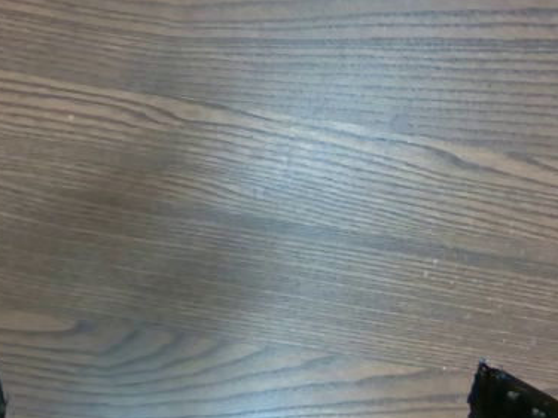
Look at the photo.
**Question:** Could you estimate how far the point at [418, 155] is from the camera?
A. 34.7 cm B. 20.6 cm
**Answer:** A

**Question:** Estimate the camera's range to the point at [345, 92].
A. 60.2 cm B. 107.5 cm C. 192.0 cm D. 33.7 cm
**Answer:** D

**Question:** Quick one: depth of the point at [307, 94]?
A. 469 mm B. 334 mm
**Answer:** B

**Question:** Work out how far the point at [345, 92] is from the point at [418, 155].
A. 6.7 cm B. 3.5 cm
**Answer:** A

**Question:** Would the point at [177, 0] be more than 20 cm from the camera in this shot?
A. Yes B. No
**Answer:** A

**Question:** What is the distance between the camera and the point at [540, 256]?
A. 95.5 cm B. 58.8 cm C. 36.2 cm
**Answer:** C

